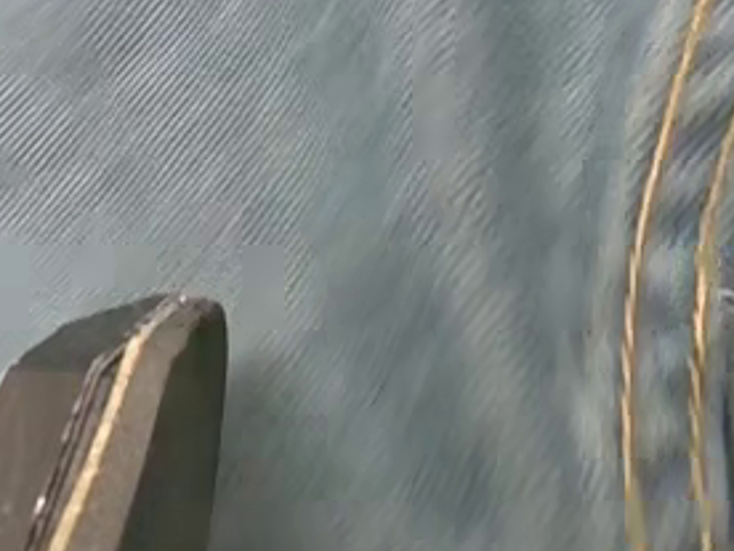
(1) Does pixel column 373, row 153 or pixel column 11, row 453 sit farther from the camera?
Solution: Pixel column 373, row 153
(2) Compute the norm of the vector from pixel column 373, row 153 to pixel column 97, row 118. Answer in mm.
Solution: 35 millimeters
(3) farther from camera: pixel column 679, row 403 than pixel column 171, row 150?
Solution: No
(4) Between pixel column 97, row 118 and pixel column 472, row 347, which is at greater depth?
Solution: Pixel column 97, row 118
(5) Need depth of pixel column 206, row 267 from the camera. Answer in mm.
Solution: 116 millimeters
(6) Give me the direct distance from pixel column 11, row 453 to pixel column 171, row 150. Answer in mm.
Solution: 58 millimeters
